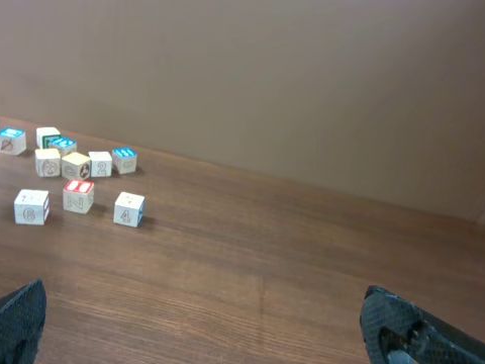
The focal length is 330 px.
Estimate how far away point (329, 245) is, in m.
0.461
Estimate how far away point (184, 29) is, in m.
0.536
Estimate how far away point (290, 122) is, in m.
0.589
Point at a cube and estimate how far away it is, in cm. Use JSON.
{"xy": [30, 202], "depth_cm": 36.2}
